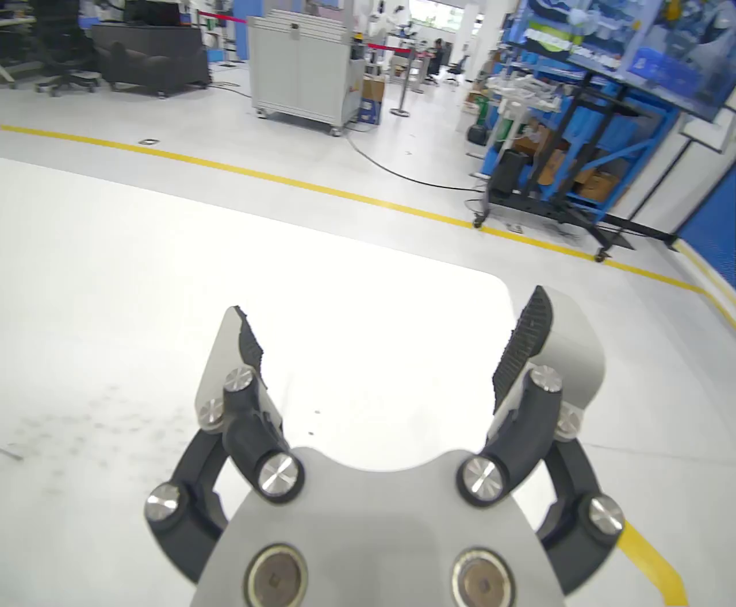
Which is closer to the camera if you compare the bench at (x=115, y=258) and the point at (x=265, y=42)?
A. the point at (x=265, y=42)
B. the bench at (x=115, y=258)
B

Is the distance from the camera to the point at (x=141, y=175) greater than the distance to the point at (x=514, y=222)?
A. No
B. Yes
A

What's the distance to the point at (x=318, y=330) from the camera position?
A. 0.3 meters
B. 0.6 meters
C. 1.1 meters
A

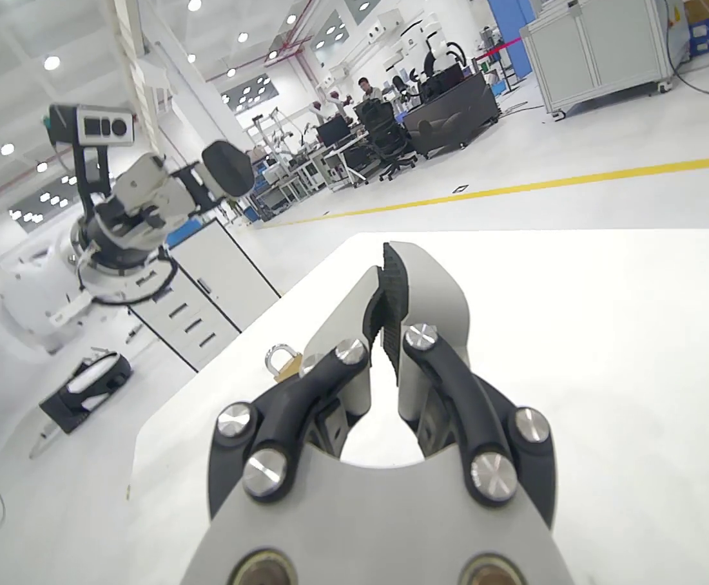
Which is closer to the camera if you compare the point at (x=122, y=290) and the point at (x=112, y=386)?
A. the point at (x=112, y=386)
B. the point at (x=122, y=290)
B

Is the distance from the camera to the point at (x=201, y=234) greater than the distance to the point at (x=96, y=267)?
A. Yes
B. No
A

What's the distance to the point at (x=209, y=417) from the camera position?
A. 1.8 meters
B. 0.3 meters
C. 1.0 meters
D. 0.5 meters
D

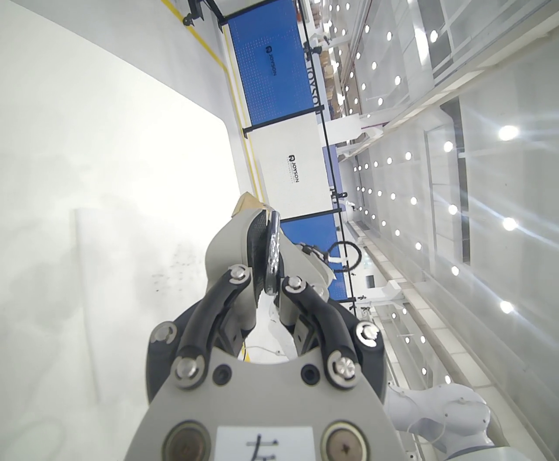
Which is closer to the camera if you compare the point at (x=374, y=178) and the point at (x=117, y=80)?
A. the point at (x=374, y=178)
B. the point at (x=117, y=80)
B

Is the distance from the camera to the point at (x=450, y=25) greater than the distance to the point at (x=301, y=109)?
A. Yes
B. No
A

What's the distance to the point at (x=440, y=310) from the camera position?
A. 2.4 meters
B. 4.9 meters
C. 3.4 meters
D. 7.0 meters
B

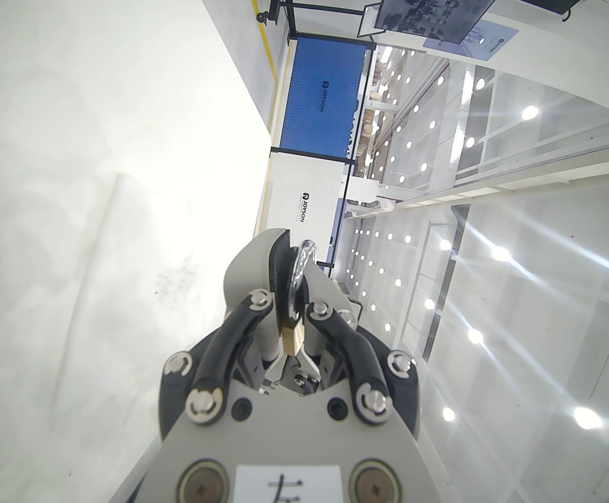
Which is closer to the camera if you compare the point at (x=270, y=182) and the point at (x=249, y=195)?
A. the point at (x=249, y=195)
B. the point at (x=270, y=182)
A

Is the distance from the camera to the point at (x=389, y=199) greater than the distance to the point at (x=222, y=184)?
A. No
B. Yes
B

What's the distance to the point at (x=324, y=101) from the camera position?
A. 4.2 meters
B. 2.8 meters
B

